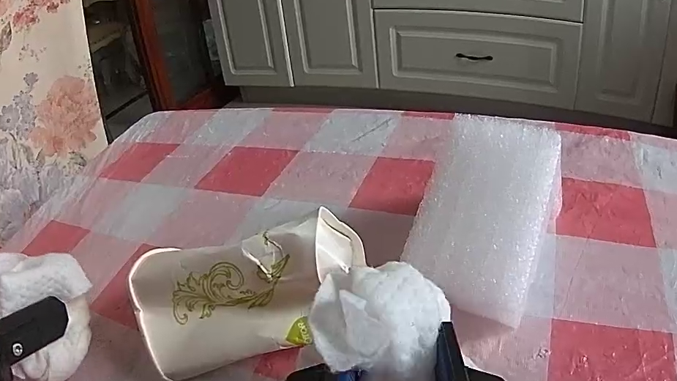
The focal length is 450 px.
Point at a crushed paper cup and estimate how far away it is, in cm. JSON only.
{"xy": [209, 309], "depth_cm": 17.1}
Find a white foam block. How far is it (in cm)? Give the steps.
Position in the image: (490, 203)
Opposite edges: (427, 190), (544, 231)
Apparent size = sqrt((544 - 427)**2 + (231 - 190)**2) = 124 px
True size ~ 5.2 cm
Depth = focal length * true size / apparent size = 450 * 5.2 / 124 = 18.9 cm
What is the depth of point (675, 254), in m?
0.20
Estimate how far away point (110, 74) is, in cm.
166.7
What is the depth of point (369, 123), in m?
0.33
